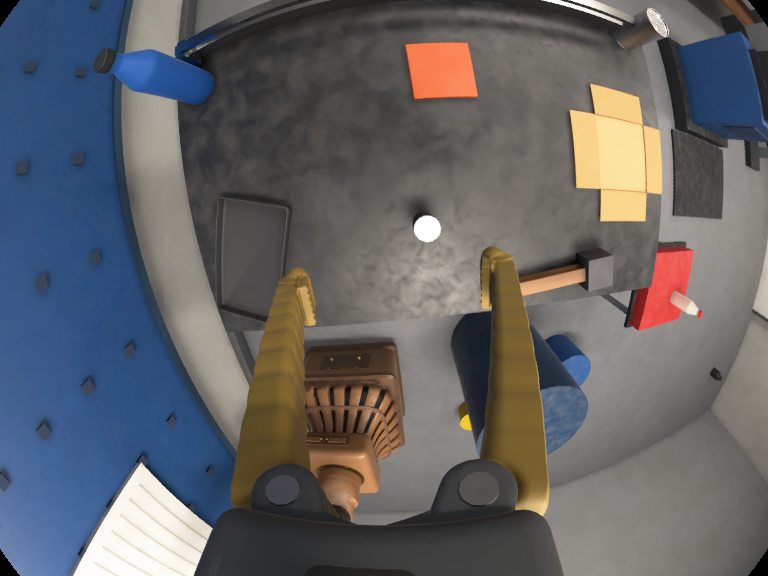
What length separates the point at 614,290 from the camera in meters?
0.451

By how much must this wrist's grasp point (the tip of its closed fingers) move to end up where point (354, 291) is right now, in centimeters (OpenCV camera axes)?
(-6.0, 1.4, 24.7)

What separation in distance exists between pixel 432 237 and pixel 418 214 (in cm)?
5.2

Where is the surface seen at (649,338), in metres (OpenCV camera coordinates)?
(2.103, 0.400, 1.481)

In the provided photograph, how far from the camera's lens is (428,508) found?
2364 millimetres

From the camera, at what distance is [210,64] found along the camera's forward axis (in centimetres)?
32.8

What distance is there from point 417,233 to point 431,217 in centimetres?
2.9

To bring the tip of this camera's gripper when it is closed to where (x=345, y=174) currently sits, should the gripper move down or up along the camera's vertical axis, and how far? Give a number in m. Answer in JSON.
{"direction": "up", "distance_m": 0.169}

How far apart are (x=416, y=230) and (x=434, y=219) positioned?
0.096 feet

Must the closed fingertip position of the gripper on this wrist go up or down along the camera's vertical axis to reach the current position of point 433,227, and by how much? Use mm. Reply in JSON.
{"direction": "up", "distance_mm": 75}

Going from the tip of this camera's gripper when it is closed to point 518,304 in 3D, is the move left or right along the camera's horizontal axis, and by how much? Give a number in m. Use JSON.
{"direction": "right", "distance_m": 0.060}

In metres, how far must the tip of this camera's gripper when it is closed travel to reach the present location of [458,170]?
0.261

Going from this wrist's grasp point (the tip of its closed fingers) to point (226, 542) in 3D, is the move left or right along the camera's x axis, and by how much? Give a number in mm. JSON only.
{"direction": "left", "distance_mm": 39}

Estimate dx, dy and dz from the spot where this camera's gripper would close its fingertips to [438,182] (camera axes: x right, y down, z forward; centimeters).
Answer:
(7.5, -15.5, 17.2)

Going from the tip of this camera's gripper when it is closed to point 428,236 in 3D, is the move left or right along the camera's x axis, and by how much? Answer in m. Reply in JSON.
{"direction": "right", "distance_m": 0.052}

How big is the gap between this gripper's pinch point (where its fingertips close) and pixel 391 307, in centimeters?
25.8

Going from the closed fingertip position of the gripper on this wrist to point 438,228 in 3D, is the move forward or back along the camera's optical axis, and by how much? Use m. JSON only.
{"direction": "forward", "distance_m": 0.140}

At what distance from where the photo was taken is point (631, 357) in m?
1.548

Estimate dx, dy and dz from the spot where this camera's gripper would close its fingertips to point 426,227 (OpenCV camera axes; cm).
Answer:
(4.9, -7.5, 14.1)

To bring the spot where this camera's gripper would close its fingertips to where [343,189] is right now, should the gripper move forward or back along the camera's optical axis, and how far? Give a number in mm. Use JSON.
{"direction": "forward", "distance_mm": 184}
